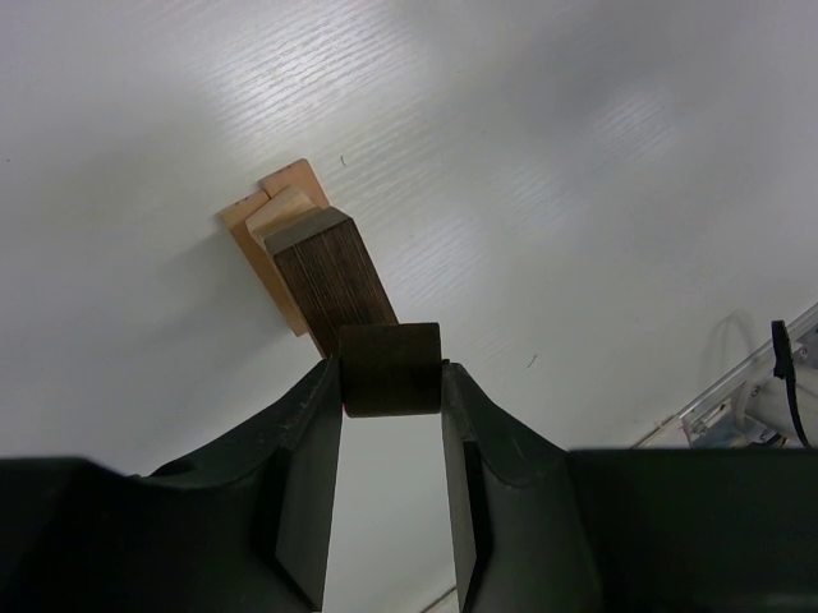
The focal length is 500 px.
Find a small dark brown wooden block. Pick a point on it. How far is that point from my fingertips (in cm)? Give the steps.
Where the fingertips would meet: pixel (390, 369), depth ≈ 14.9 cm
Small dark brown wooden block: pixel (390, 363), depth ≈ 14.6 cm
Forward = object depth - fingertip depth = 14.6 - 14.9 = -0.3 cm
Right of the fingertips ≈ 0.0 cm
Down from the fingertips ≈ -0.2 cm
Distance = sqrt(forward^2 + right^2 + down^2) = sqrt((-0.3)^2 + 0.0^2 + (-0.2)^2) = 0.4 cm
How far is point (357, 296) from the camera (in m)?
0.18
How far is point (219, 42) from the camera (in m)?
0.22
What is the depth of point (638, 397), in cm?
40.8
